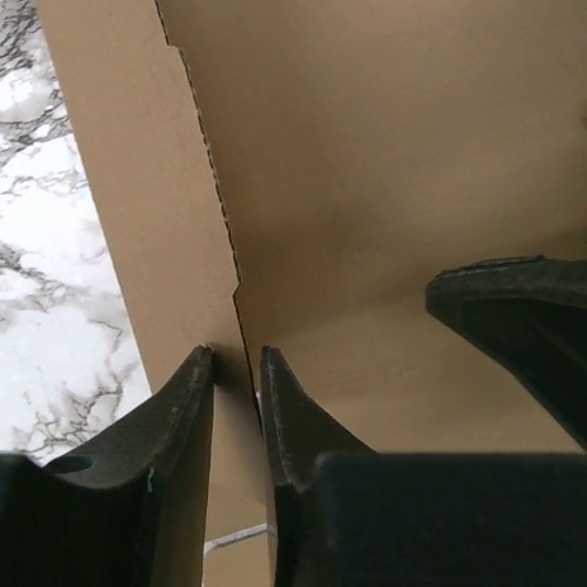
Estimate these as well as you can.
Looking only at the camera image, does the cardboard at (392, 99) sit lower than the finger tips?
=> No.
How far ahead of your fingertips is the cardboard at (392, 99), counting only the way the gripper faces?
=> 102 mm.
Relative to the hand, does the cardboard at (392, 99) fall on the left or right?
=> Right.
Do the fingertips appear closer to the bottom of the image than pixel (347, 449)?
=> No.
